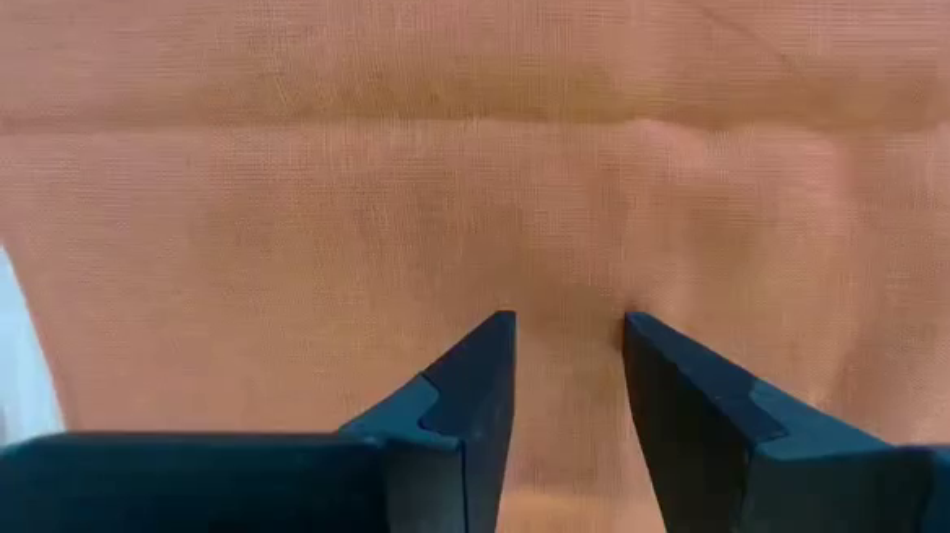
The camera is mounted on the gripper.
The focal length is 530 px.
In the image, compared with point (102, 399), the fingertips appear higher.
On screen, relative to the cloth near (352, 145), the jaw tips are lower.
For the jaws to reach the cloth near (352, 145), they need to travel 4.4 cm to the left, 3.9 cm up and 0.8 cm forward.
